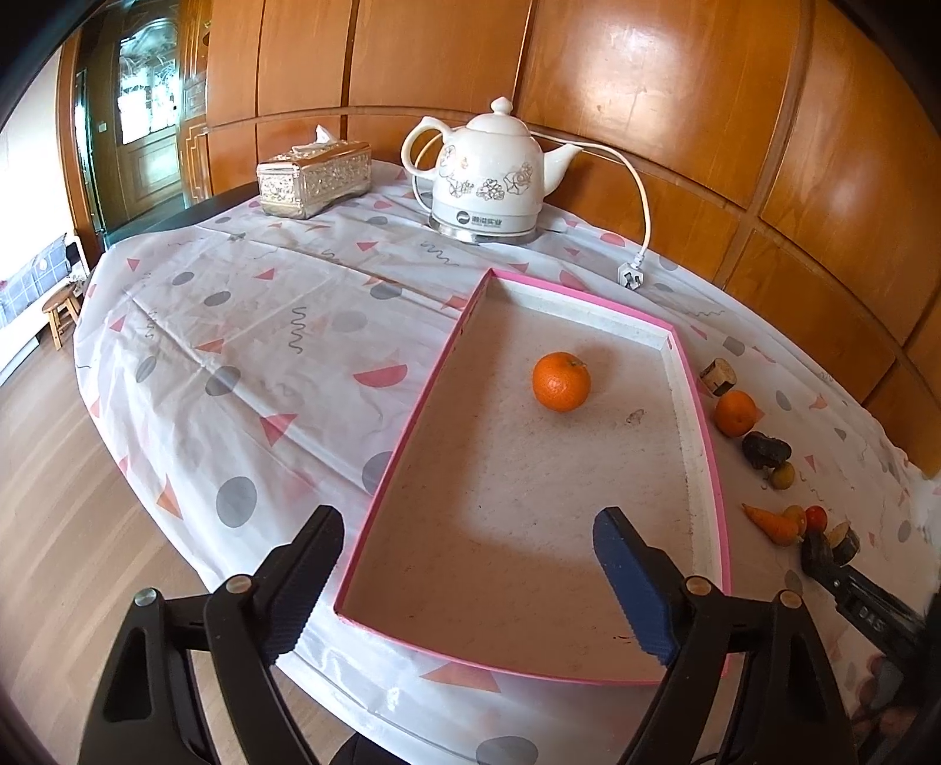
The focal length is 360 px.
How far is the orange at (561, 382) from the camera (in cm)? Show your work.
Physical size ≈ 3.9 cm
Edge pixels: (556, 352), (566, 411)
Size in pixels = √((566 - 556)² + (411 - 352)²) = 60 px
Depth = focal length · physical size / size in pixels = 360 · 3.9 / 60 = 23.4 cm
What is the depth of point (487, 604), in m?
0.155
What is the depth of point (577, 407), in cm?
24.9
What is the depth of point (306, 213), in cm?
45.0
